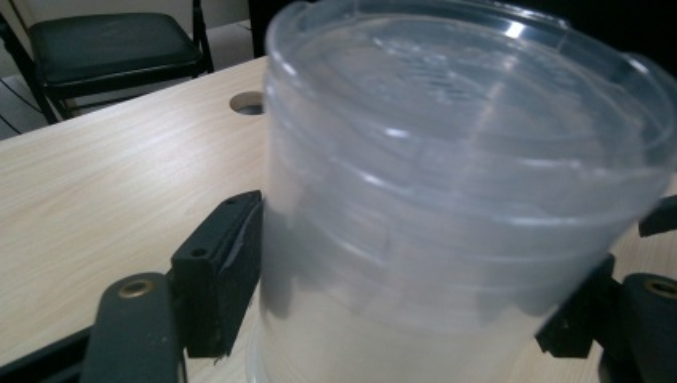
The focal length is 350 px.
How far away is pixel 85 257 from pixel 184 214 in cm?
6.6

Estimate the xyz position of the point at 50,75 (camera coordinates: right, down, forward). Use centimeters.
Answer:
(-66.3, -26.6, 79.2)

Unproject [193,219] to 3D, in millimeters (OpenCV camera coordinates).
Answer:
(-106, 21, 255)

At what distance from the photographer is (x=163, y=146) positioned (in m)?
0.311

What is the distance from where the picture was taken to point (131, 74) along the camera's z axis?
2.833 feet

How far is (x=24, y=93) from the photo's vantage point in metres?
1.061

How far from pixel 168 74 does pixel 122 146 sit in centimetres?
72.4

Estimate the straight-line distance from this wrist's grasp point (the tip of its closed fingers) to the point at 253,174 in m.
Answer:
0.202

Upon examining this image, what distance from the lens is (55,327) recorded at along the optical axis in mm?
192

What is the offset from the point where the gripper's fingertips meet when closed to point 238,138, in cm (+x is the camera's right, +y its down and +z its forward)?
(-10.5, -5.7, 21.8)

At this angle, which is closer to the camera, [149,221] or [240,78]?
[149,221]

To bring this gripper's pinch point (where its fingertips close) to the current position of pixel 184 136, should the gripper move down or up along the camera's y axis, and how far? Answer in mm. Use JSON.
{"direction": "up", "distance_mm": 58}

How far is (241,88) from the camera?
39.6 centimetres

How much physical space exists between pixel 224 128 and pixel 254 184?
86 millimetres

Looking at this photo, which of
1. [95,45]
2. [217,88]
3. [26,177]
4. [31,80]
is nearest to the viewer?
[26,177]

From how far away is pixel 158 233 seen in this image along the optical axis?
24.3 cm

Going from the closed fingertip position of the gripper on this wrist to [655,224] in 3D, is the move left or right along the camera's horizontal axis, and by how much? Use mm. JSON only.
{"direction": "right", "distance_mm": 201}

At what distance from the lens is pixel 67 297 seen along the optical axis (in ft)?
0.670

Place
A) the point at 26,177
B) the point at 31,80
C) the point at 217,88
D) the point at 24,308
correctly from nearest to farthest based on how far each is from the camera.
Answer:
the point at 24,308 → the point at 26,177 → the point at 217,88 → the point at 31,80

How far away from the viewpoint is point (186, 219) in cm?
25.5

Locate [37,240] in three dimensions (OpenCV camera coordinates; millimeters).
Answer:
(-201, 33, 230)

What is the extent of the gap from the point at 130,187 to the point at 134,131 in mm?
77

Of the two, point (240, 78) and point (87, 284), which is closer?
point (87, 284)

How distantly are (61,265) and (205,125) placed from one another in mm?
171

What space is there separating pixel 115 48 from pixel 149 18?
217 millimetres

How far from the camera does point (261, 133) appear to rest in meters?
0.339

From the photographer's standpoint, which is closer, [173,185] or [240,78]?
[173,185]
